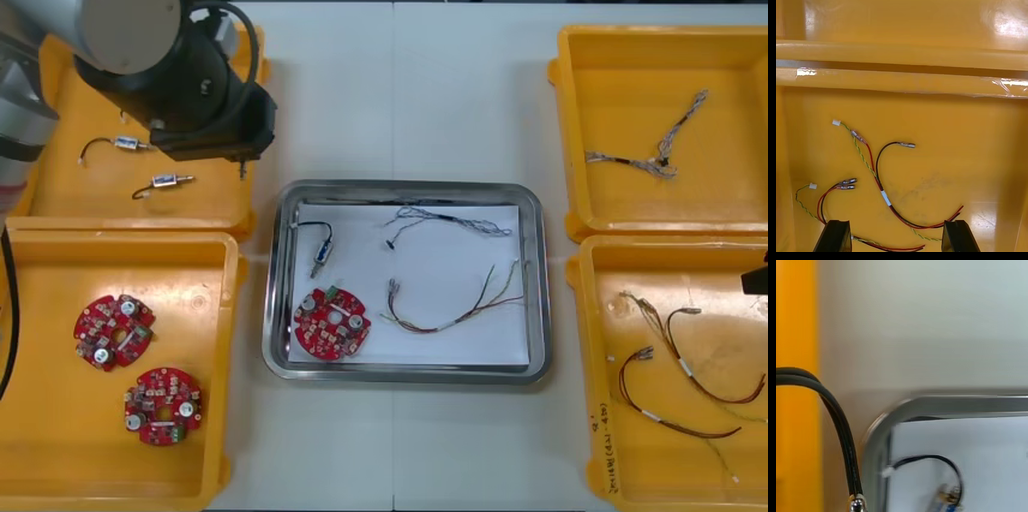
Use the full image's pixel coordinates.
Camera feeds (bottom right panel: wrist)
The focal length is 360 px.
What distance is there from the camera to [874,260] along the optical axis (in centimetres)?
20.4

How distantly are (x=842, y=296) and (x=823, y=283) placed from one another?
0.01m

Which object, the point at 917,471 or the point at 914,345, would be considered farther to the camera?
the point at 917,471

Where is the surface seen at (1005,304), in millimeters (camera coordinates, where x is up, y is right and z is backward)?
(51, 65, -234)

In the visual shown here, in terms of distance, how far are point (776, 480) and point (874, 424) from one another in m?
0.08

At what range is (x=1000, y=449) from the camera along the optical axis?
26.1cm

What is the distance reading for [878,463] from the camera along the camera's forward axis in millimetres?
225

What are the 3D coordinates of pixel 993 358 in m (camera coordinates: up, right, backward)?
(0.018, 0.059, -0.242)

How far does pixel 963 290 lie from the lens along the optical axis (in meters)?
0.22

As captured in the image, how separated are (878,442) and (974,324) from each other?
0.10 meters

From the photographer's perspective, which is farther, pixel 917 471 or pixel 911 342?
pixel 917 471

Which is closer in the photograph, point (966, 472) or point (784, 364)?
point (784, 364)

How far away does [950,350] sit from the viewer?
23.2 centimetres

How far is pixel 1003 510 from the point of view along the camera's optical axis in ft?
0.91

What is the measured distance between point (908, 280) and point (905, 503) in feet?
0.49

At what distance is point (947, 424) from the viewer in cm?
24.3

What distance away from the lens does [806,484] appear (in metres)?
0.16
